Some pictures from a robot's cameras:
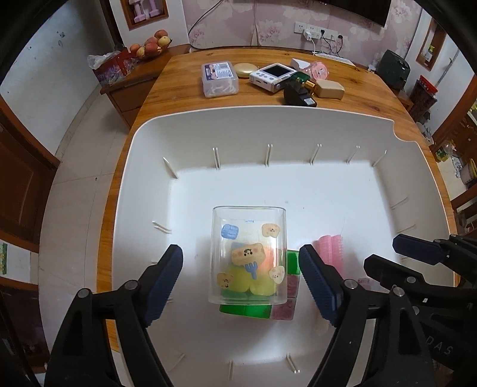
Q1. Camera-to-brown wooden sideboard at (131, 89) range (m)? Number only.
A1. 0.738

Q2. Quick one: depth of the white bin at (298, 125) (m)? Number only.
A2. 0.164

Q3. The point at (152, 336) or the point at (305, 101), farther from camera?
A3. point at (305, 101)

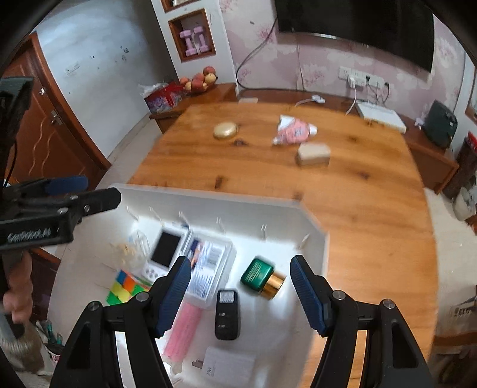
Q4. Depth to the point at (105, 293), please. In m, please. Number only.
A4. 0.231

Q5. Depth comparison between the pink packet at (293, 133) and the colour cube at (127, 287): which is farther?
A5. pink packet

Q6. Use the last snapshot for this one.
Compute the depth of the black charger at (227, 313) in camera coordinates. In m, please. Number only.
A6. 0.175

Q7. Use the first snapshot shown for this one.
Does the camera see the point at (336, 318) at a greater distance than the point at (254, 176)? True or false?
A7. False.

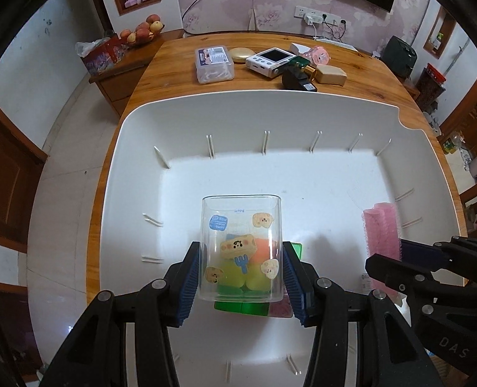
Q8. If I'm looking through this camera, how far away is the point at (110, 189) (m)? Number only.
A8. 0.114

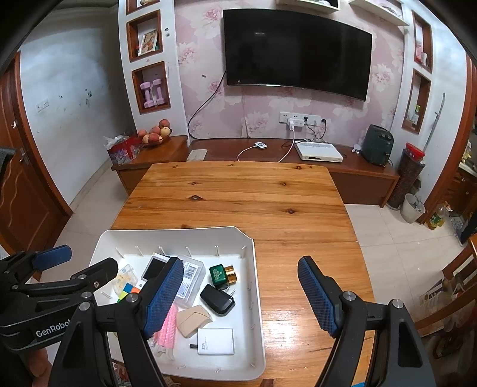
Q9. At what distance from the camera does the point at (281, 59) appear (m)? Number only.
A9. 0.899

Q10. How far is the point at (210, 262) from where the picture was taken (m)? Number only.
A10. 0.357

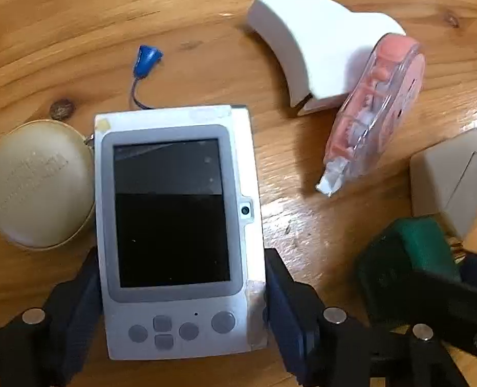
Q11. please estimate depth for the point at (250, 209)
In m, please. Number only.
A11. 0.107

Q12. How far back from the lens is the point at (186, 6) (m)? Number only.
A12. 0.137

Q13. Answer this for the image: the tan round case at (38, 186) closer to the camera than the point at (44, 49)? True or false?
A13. True.

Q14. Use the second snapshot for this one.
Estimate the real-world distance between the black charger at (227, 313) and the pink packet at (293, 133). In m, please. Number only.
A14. 0.321

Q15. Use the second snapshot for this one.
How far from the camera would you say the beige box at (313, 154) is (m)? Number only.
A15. 0.290

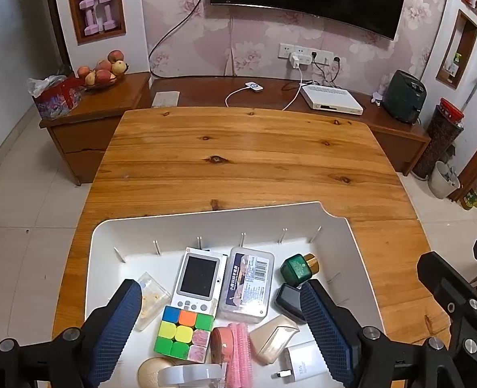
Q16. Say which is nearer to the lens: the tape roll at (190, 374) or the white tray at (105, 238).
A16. tape roll

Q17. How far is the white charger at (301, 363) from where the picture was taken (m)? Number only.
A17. 0.230

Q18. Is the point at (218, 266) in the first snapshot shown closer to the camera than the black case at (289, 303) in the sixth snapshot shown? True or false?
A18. True.

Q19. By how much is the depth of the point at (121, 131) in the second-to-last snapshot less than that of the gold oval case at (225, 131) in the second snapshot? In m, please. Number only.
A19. 0.277

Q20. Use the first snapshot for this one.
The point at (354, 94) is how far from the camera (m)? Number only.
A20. 0.300

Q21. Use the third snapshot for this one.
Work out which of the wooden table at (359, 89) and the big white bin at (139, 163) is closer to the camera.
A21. big white bin

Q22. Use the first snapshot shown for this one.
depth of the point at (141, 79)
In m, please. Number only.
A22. 0.697

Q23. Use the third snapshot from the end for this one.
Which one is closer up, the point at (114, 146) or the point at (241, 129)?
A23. point at (114, 146)

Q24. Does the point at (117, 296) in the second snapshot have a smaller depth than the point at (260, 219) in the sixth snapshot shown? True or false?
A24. True.

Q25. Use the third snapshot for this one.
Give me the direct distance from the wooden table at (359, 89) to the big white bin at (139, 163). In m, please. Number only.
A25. 0.395

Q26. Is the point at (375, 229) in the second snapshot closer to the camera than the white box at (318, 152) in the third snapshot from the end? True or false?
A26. True.

